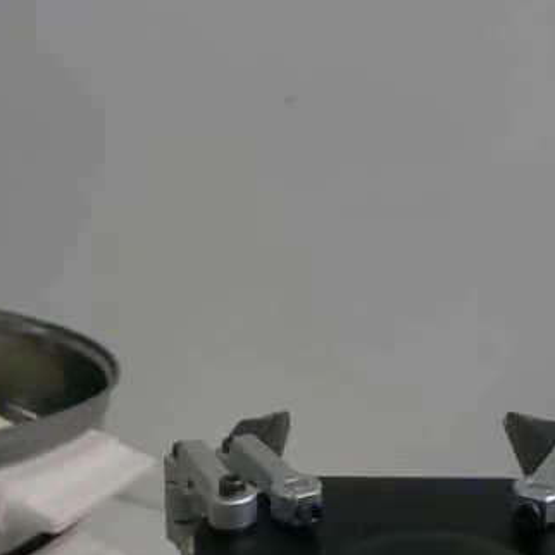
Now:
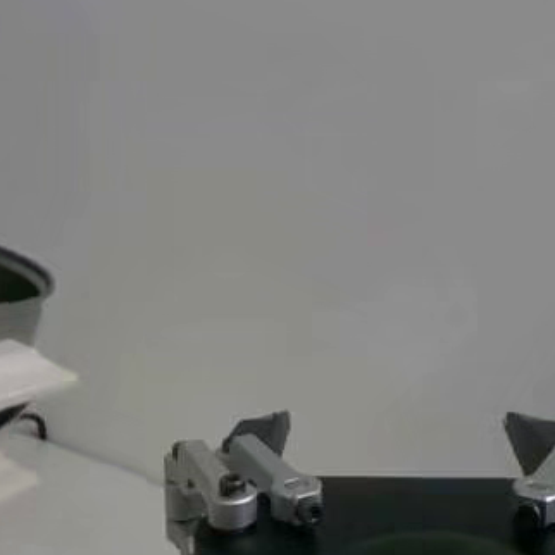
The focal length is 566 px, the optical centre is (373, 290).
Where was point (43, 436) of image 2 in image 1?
hidden
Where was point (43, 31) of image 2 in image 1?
[72, 104]
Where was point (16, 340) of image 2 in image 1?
[96, 429]
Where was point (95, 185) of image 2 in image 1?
[133, 246]
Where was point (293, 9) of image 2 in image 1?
[309, 62]
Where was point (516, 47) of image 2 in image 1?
[528, 82]
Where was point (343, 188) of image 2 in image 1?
[371, 231]
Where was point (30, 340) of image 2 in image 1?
[105, 424]
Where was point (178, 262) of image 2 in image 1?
[218, 314]
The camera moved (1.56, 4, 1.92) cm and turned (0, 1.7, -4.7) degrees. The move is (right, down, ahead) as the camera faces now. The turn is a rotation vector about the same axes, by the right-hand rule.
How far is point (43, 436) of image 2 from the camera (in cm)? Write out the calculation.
Same point in image 1: hidden, so can't triangulate
Estimated depth ≈ 60.3 cm
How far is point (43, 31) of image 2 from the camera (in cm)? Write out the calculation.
Same point in image 1: (72, 104)
Lens distortion: small
Without the rotation = (72, 104) rotated by (0, -1.7, 4.7) degrees = (67, 76)
Shift in y = 76 - 31 = 45 px
Pixels from centre = 76 - 290 = -214 px
Depth = (focal length * move down - pixels from centre * move ahead) / shift = (566 * 4 - (-214) * 1.92) / 45 = (2264 - (-410.88)) / 45 = 2674.88 / 45 = 59.4 cm
